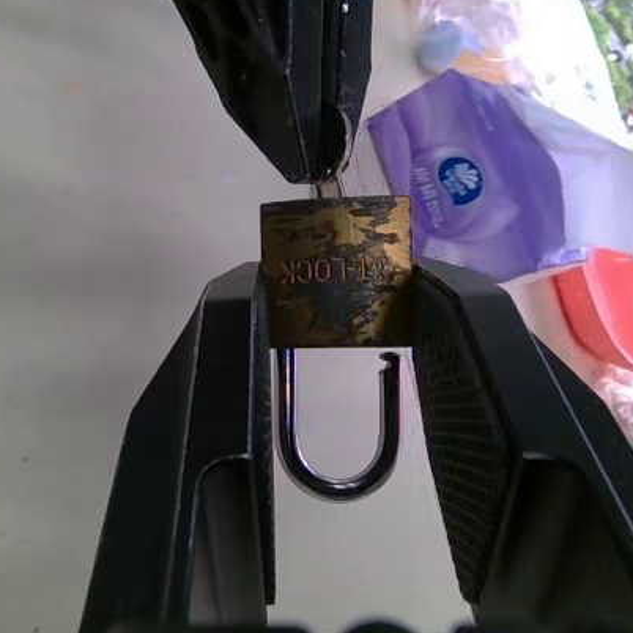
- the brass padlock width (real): 23 millimeters
